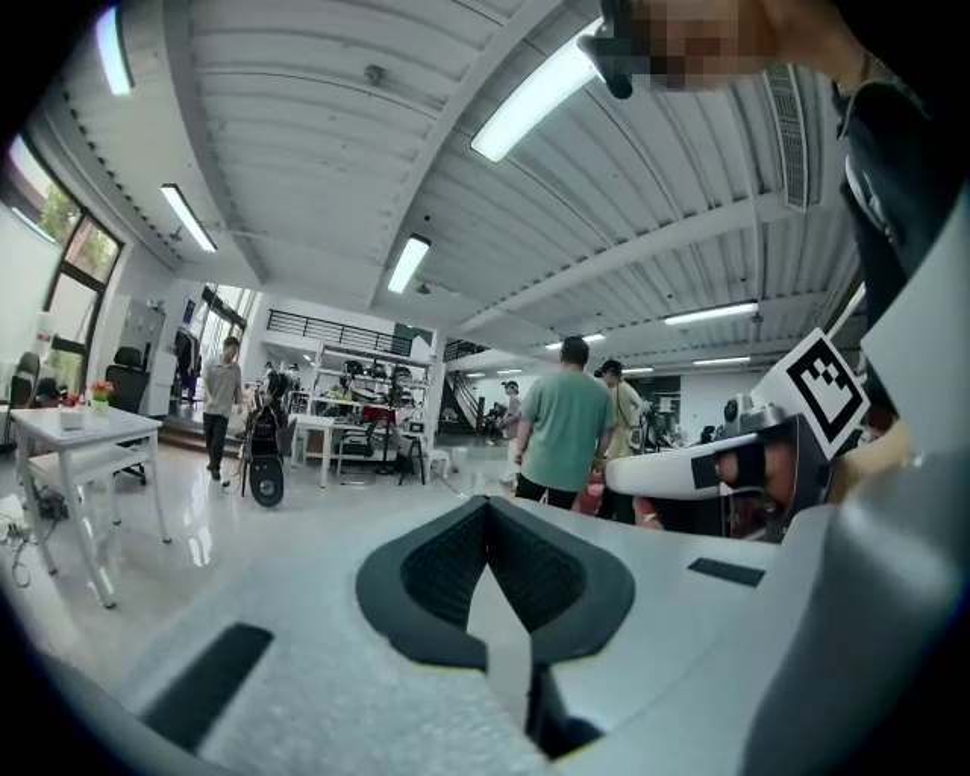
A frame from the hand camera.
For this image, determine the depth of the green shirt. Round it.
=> It's about 1.3 m away.
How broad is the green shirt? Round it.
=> 0.5 m, roughly.
